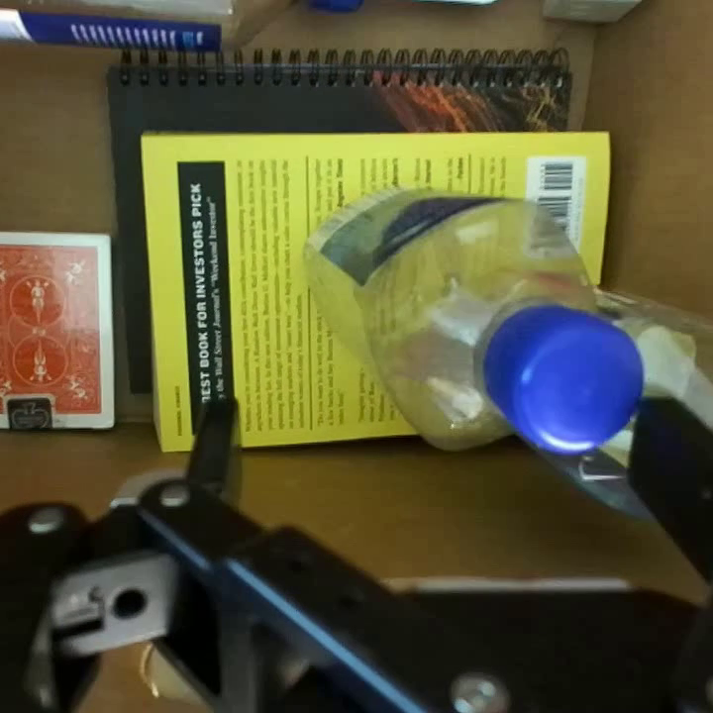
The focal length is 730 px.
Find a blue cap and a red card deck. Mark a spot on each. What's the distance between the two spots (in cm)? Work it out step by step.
Blue cap: pixel (562, 369), depth ≈ 15.3 cm
Red card deck: pixel (35, 273), depth ≈ 32.7 cm
Difference in the image plane ≈ 18.1 cm
Depth difference = 32.7 − 15.3 = 17.4 cm
Total distance = √(difference in the image plane² + depth difference²) = √(18.1² + 17.4²) = 25.1 cm
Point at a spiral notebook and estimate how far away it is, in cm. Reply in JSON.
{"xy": [307, 92], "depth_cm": 33.3}
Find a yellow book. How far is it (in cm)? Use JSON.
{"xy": [246, 189], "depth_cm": 30.9}
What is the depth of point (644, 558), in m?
0.247
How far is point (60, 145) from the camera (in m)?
0.330
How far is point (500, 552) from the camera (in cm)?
24.9
